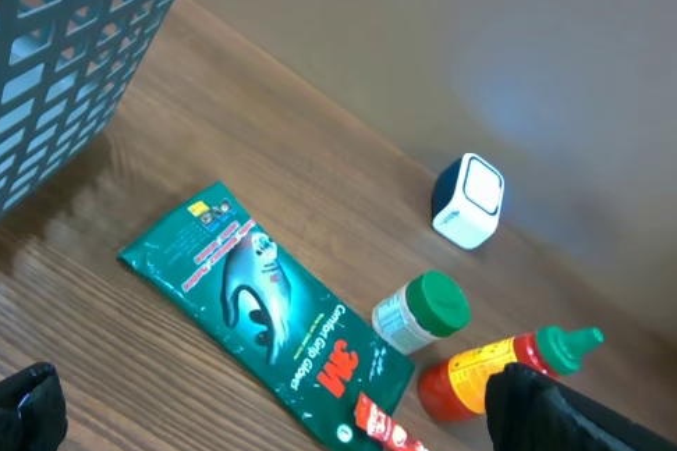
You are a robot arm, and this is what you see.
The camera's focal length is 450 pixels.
1. Estimate the scanner's real width, not how big it looks in the image. Answer in mm.
110
